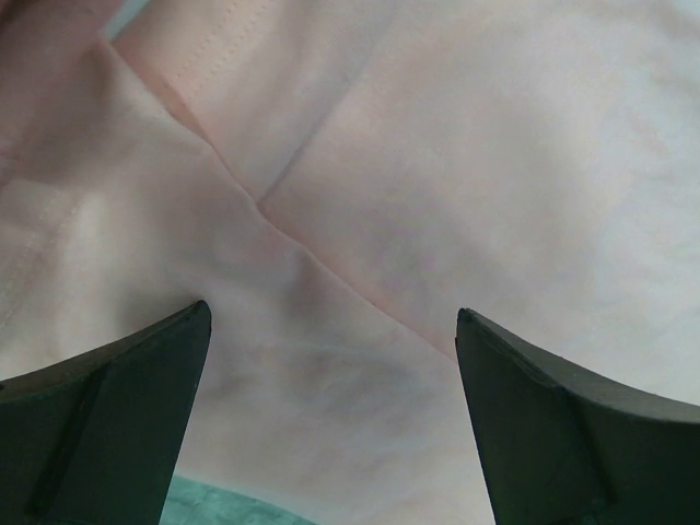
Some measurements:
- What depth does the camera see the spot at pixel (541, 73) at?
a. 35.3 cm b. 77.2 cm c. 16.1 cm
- c. 16.1 cm
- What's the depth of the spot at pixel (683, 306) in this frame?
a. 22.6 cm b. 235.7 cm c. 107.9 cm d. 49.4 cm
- a. 22.6 cm
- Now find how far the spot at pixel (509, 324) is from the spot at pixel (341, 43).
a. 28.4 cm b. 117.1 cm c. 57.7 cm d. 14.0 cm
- d. 14.0 cm
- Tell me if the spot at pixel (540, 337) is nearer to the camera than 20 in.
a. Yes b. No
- a. Yes
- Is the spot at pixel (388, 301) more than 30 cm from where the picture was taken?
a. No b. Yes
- a. No
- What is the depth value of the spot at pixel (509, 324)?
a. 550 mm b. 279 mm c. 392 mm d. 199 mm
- d. 199 mm
